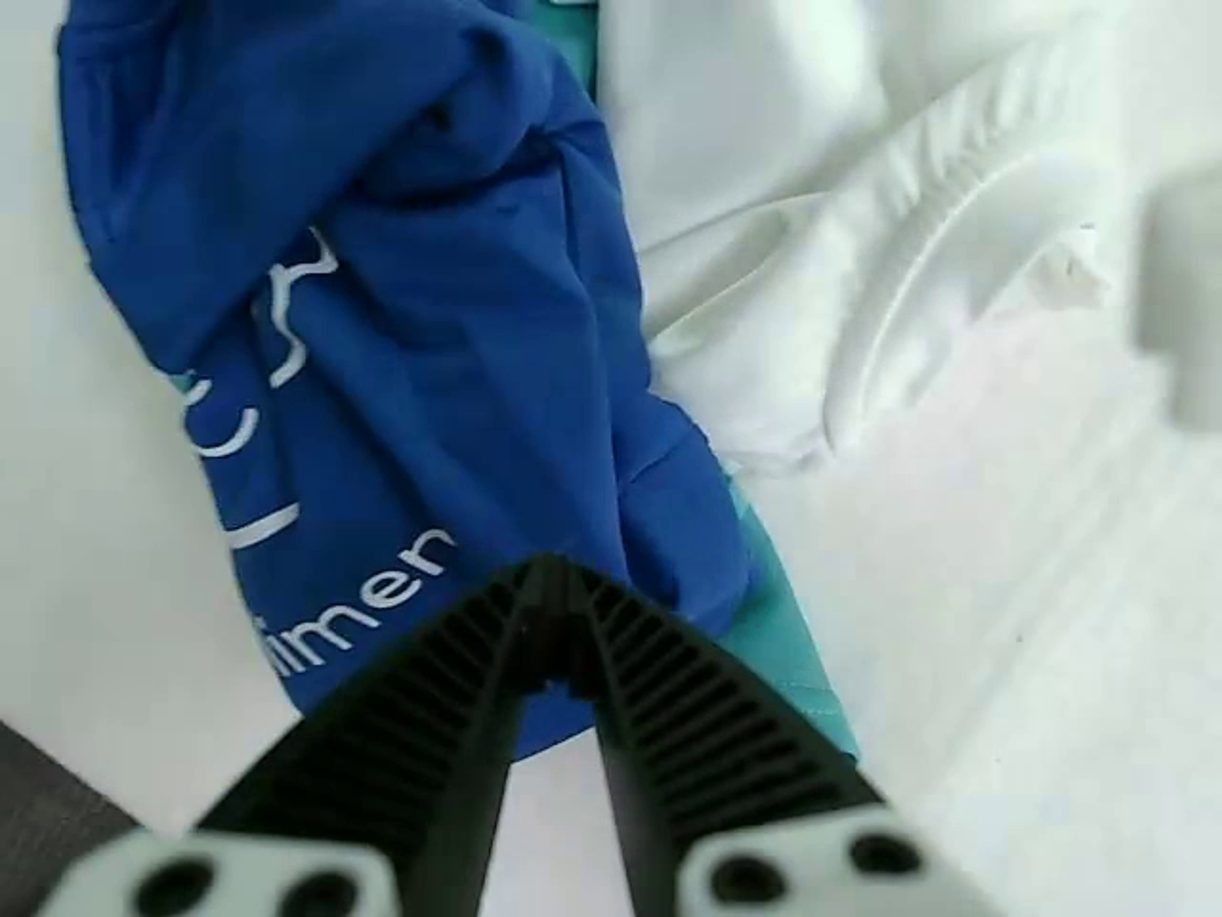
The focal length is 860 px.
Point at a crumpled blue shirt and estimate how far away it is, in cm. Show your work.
Pixel: (442, 287)
Endpoints: (184, 389), (627, 238)
Apparent size = √((627 - 184)² + (389 - 238)²) = 468 px
Actual size ≈ 10.4 cm
Depth = focal length · actual size / apparent size = 860 · 10.4 / 468 = 19.1 cm
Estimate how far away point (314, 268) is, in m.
0.184
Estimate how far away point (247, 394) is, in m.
0.190
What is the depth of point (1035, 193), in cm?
17.0
